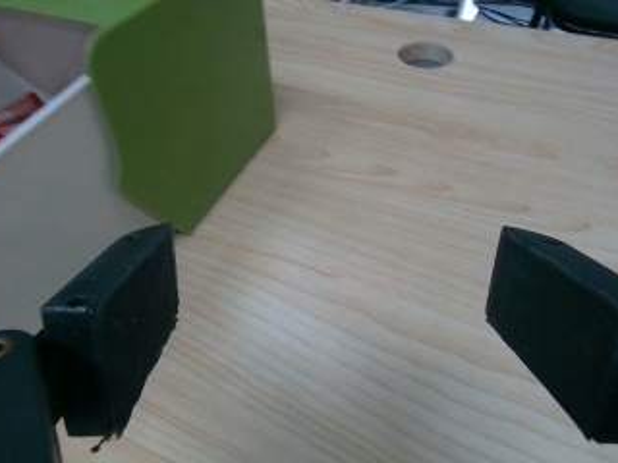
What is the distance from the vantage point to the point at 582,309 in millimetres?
74

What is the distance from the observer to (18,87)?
25.8cm

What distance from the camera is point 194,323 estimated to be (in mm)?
219

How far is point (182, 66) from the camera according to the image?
0.20m

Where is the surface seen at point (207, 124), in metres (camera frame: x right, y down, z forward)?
(-0.059, -0.062, 0.239)

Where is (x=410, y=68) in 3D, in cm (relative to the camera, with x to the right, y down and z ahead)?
(9.0, -14.5, 37.7)

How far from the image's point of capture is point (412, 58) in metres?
0.41

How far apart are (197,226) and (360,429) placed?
0.15 metres

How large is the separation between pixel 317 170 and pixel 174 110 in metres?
0.11

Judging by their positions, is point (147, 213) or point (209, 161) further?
point (209, 161)

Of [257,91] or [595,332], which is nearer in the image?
[595,332]

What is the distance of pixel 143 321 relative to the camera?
78 mm

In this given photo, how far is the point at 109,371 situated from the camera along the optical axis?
0.215 ft

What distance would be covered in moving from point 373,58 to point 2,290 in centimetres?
34.7

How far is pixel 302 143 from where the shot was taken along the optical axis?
31.3 centimetres

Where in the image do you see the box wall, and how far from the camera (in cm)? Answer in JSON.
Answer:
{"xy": [28, 222], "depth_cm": 15.3}

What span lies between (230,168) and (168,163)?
6.5cm

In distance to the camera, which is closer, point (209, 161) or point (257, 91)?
point (209, 161)
